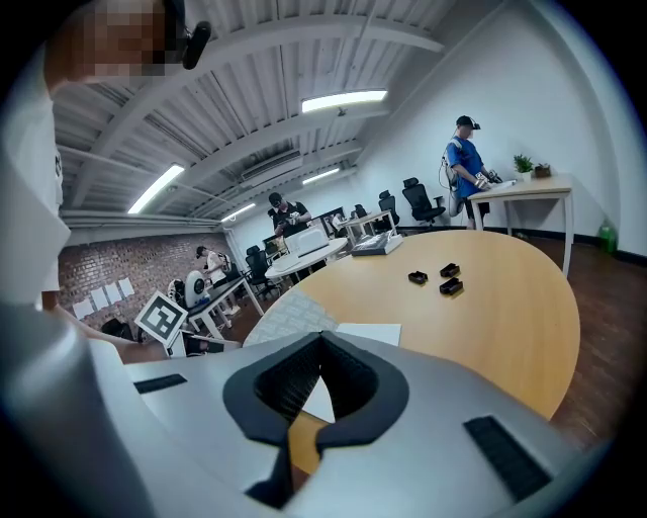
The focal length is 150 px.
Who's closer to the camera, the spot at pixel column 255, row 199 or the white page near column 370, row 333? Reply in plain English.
The white page near column 370, row 333 sits closer.
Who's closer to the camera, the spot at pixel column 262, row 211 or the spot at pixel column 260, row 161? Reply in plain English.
The spot at pixel column 260, row 161 sits closer.
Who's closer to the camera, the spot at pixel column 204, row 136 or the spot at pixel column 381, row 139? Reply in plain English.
The spot at pixel column 204, row 136 sits closer.
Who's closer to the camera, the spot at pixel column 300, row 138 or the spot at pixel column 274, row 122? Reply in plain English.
The spot at pixel column 274, row 122 sits closer.
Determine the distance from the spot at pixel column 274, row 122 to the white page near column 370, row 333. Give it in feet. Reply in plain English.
I get 10.4 ft.
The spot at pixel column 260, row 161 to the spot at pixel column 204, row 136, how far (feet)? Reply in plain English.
That's roughly 5.4 ft.
